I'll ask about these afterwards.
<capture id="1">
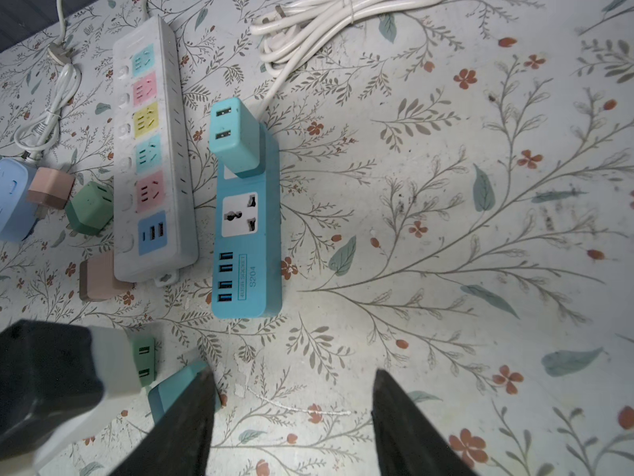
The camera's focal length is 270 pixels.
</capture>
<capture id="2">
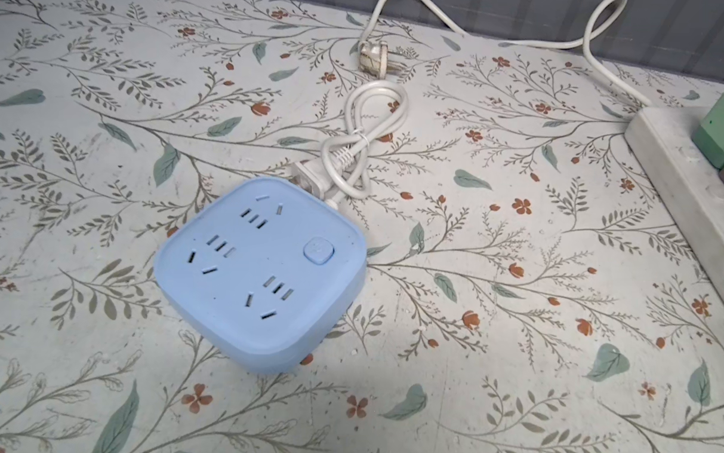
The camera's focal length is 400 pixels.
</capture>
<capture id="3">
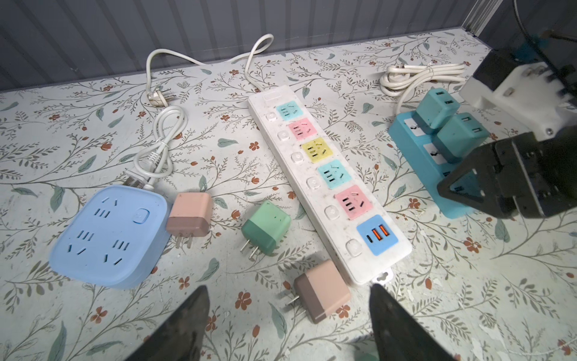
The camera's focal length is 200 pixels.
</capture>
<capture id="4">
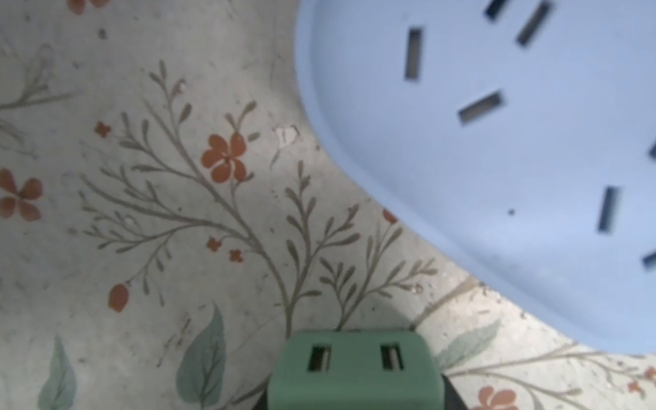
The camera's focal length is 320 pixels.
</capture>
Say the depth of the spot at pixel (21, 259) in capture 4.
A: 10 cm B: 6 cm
A
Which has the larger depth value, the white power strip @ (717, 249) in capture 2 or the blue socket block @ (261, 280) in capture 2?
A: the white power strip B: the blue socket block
A
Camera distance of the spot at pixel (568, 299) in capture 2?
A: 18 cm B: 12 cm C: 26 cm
C
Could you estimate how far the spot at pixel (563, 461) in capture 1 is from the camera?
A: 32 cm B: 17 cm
B
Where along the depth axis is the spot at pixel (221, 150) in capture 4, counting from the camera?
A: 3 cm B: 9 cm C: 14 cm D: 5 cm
B
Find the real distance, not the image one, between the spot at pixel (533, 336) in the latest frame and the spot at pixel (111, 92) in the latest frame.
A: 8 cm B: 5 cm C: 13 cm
C
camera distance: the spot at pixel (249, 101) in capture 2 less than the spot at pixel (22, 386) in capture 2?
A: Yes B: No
B
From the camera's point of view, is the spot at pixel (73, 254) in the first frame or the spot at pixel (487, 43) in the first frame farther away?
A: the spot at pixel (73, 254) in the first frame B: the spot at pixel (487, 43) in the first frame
A
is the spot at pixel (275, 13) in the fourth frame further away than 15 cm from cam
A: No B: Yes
A
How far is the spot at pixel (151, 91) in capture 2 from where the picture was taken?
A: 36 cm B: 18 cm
A
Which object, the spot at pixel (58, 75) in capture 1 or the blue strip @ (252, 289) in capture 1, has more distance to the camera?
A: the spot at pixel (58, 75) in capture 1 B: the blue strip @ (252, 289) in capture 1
A
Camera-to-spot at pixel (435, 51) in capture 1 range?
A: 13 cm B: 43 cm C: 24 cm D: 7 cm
C
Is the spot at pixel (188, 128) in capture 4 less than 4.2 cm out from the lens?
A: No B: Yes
A
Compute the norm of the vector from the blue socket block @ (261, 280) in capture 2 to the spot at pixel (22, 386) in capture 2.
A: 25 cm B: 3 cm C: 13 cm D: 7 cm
C
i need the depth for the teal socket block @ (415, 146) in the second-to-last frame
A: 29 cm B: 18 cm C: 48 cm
A
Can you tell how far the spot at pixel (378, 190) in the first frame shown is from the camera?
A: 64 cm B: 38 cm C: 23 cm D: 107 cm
C
